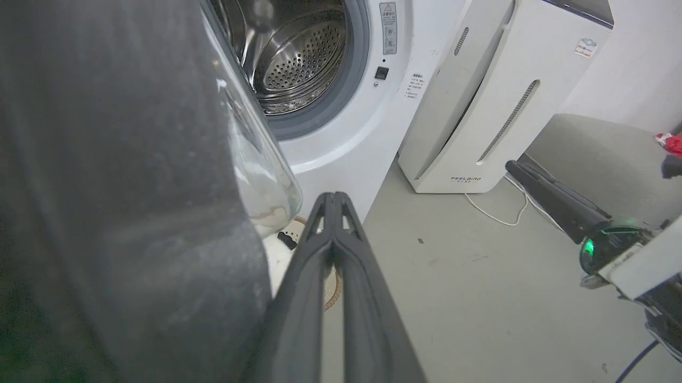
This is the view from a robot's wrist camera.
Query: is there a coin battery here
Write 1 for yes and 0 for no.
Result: 0
Query: Any white FEELAIR appliance in view? Write 1 for yes and 0 for no.
Result: 1
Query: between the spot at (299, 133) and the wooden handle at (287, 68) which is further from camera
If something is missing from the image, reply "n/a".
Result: n/a
